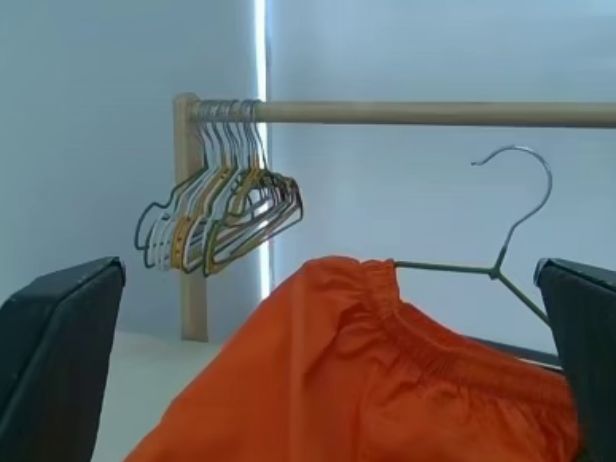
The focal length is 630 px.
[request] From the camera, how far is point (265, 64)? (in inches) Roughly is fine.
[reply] ~56 in.
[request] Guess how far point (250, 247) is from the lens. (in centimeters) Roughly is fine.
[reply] ~82 cm.
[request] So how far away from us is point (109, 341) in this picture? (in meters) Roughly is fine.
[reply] ~0.10 m.
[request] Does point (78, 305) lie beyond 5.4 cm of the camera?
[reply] Yes.
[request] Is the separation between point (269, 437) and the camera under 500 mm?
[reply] Yes.
